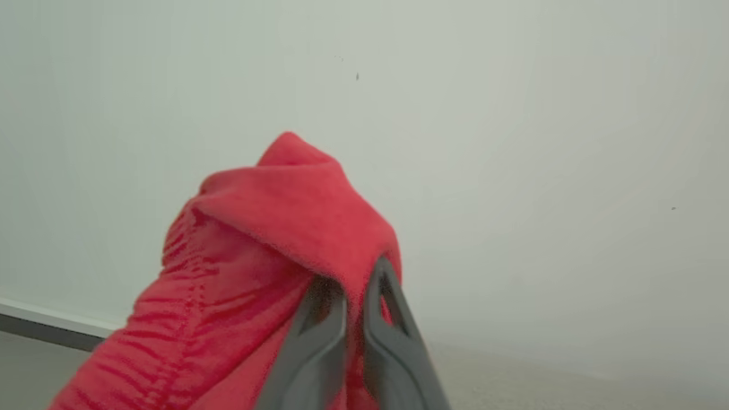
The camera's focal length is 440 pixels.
**Can you tell how far point column 630, row 306 is from the camera? In inches, please. Answer in JSON.**
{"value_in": 26.7}

**Estimate, in the real 3D scene, the distance from point column 651, row 214 to point column 655, row 224. In inches, please. Answer in JSON.**
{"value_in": 0.7}

**What is the Euclidean distance between point column 655, row 365 and point column 617, row 114? In inches, please. Answer in JSON.**
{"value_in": 16.2}

**Report the depth value at point column 504, row 62. In inches, please. Answer in JSON.**
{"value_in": 24.5}

**Depth of point column 655, row 365 from the viewer? In inches, please. Answer in JSON.**
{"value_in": 27.2}

**Estimate depth: point column 617, row 114. In inches, please. Answer in JSON.**
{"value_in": 25.1}

**distance from camera to point column 655, row 224? In inches, please. Answer in JSON.**
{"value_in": 26.8}

**How far away does point column 642, row 184 sit from the point where this was shot? In inches, please. Answer in JSON.**
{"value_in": 26.2}

